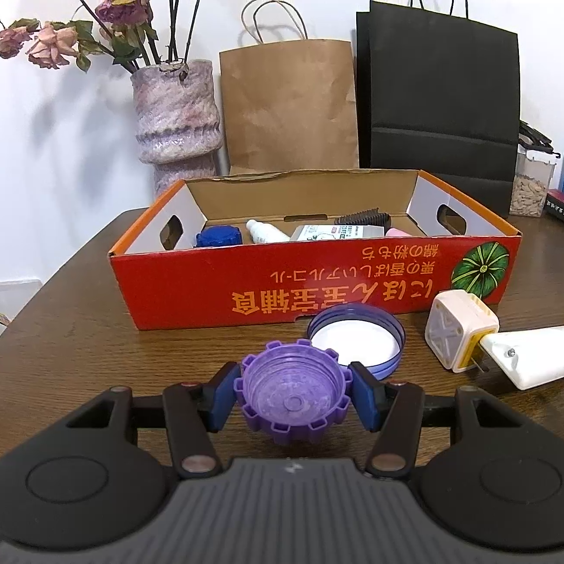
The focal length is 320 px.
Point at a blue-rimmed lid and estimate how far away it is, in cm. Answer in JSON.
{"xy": [355, 343], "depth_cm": 22.1}
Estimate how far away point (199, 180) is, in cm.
39.3
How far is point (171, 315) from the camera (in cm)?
23.5
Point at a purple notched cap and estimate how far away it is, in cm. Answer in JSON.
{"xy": [293, 393], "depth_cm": 13.6}
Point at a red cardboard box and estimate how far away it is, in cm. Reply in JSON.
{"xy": [306, 278], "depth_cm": 22.4}
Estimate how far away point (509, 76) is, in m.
0.330
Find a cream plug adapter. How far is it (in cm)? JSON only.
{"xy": [462, 332], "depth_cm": 17.7}
